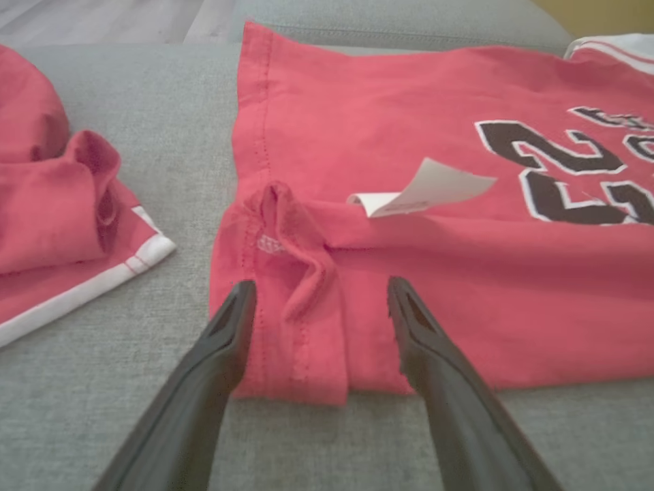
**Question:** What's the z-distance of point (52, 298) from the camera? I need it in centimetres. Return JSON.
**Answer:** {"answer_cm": 11.1}

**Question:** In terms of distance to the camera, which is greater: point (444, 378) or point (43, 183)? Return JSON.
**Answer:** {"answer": "point (43, 183)"}

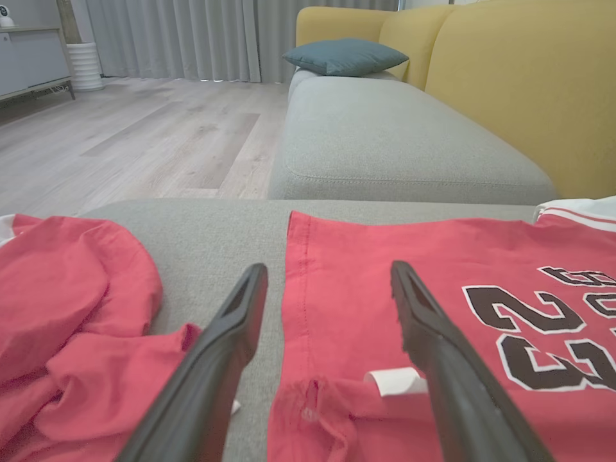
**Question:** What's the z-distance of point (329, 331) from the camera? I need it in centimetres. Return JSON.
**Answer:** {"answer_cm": 19.7}

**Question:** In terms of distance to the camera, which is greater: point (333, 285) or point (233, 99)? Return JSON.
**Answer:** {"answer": "point (233, 99)"}

